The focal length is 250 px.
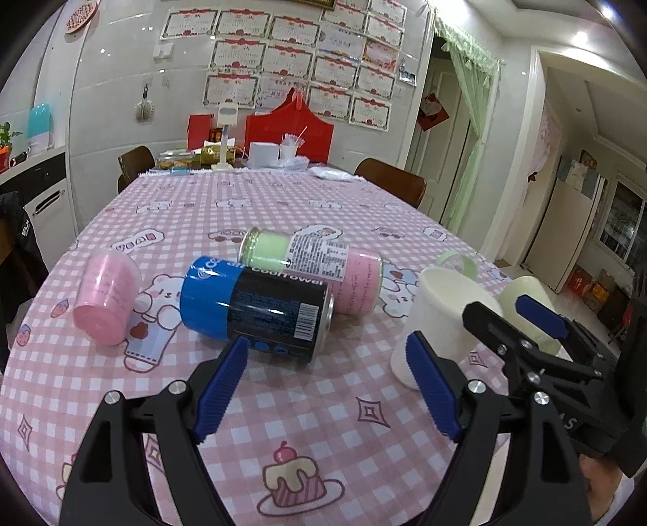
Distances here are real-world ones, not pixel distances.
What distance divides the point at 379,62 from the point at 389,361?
5.309 feet

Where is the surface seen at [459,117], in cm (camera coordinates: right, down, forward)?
(123.6, -140.9, 174.1)

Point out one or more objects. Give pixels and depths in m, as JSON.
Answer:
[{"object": "can", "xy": [259, 309], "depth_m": 0.163}]

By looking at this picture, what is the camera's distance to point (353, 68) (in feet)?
3.51

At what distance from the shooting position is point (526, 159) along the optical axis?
4.833 feet

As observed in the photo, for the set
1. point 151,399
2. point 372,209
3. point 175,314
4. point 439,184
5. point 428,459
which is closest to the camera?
point 151,399

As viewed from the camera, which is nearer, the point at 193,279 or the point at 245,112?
the point at 193,279

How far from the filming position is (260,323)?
0.16 metres

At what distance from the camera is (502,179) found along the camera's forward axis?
5.437 ft

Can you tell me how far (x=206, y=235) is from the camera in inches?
13.66

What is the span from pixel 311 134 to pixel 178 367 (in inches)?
44.99

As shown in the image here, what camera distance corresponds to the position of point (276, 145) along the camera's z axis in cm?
84.1

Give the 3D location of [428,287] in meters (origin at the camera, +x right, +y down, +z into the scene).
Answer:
(0.066, 0.011, 0.151)

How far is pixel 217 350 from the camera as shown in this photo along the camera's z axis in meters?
0.19

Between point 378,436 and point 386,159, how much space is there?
1645 mm

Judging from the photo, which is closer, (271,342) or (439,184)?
(271,342)

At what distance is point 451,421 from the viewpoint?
0.201ft

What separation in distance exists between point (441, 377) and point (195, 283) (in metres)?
0.17
